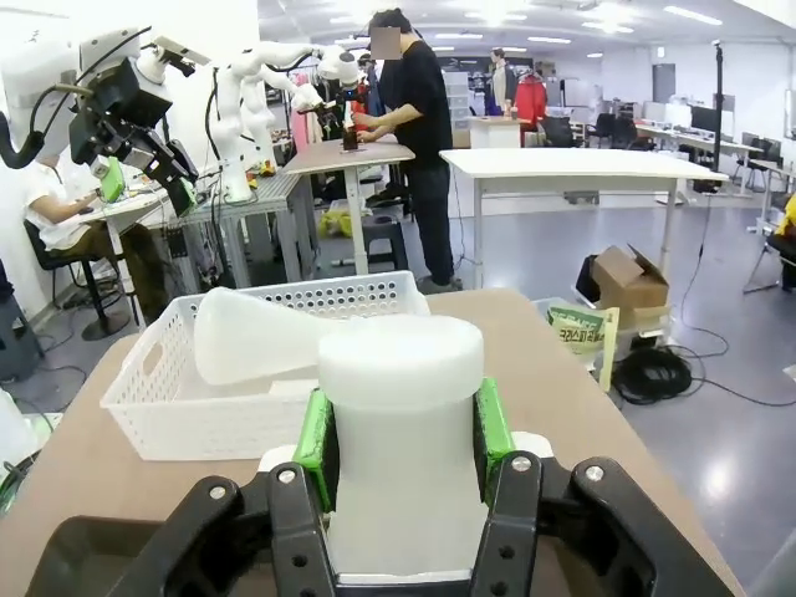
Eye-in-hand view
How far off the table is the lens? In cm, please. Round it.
It's 27 cm up.
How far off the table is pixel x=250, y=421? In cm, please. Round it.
It's 5 cm up.
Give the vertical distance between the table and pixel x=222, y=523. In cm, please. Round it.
Its height is 19 cm.
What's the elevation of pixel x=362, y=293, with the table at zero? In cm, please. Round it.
It's 6 cm up.
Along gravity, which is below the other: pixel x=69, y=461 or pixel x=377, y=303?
Pixel x=69, y=461 is lower.
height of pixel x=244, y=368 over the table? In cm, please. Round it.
Its height is 3 cm.
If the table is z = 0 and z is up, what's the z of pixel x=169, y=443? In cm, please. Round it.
Its height is 3 cm.
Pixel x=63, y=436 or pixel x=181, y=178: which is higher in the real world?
It's pixel x=181, y=178.
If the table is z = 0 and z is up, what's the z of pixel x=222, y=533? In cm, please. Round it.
It's 18 cm up.
